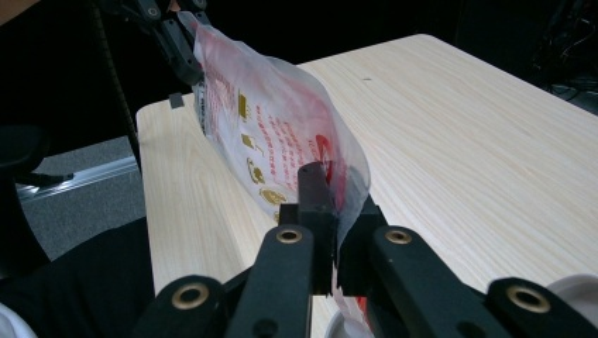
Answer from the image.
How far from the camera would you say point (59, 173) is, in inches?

49.1

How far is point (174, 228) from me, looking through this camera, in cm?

33.1

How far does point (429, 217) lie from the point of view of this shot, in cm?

32.3

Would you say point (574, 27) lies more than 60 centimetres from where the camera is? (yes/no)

Yes.

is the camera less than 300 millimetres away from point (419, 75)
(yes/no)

No.

